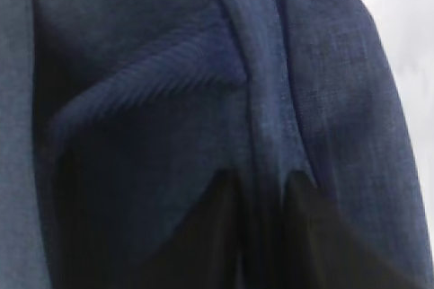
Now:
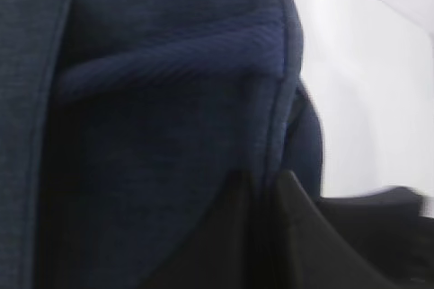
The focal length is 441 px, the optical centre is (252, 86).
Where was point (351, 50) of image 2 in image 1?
[397, 12]
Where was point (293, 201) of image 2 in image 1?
on the gripper
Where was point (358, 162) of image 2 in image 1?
[410, 126]
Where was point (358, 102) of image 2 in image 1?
[406, 65]
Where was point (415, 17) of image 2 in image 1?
out of view
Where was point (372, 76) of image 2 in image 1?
[418, 37]
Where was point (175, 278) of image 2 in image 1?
on the gripper
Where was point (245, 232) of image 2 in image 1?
on the gripper
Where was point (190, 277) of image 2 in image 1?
on the gripper
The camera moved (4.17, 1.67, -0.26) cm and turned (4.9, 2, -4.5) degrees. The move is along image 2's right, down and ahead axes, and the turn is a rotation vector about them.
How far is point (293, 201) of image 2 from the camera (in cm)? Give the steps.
In image 1: it moves with the camera, so can't triangulate
Depth by eye ≈ 9.8 cm
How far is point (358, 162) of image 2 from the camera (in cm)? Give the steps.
In image 1: (410, 126)
Lens distortion: small
With the camera's turn undone = (410, 126) rotated by (-4.9, -2, 4.5) degrees = (390, 175)
Parallax in x = 390 - 358 = 32 px
Pixels from centre = 390 - 252 = 138 px
Depth = (focal length · move right - pixels from centre · move ahead) / parallax = (441 · 4.17 - 138 · (-0.26)) / 32 = (1838.97 - (-35.88)) / 32 = 1874.85 / 32 = 58.6 cm
